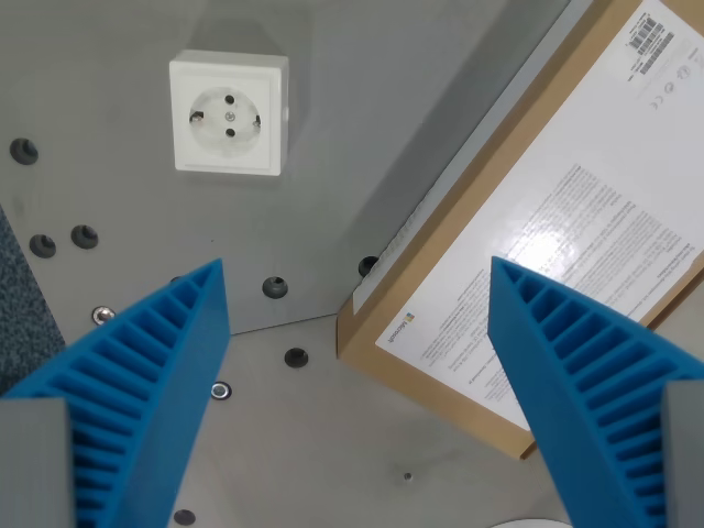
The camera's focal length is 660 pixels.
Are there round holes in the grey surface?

Yes, there are several.

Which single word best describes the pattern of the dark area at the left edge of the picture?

Speckled

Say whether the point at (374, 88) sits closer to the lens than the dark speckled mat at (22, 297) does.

Yes

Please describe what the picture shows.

A gripper with two blue ribbed fingers is positioned above a grey surface with holes, on which there are a white electrical socket and a cardboard box with a large white label.

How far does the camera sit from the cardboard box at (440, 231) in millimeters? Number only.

396

